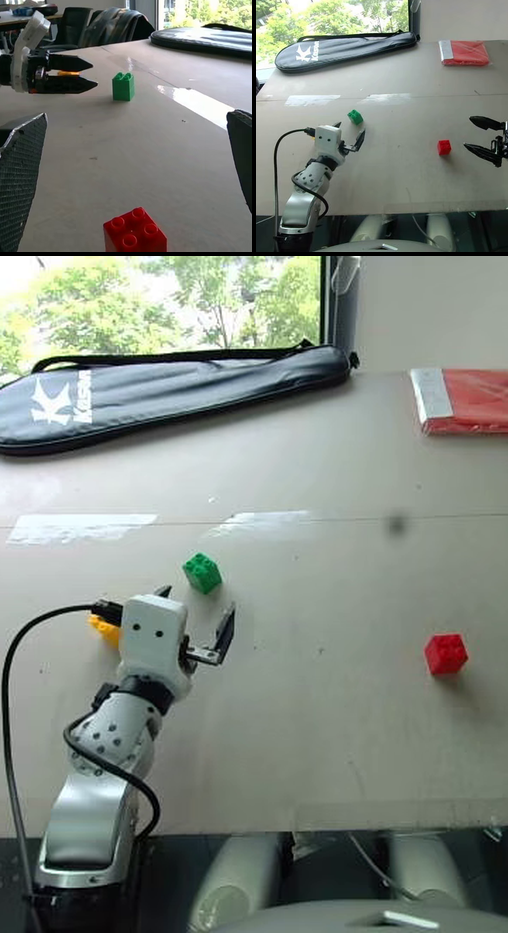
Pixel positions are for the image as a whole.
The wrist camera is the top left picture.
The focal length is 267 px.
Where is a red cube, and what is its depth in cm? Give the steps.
Location: (134, 234)
Edges: (103, 229), (160, 229)
Apparent size = 160 - 103 = 57 px
True size ≈ 3.6 cm
Distance = focal length × true size / apparent size = 267 × 3.6 / 57 = 16.9 cm
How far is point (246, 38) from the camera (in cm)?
68.7
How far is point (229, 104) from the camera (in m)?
0.414
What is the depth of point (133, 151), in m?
0.318
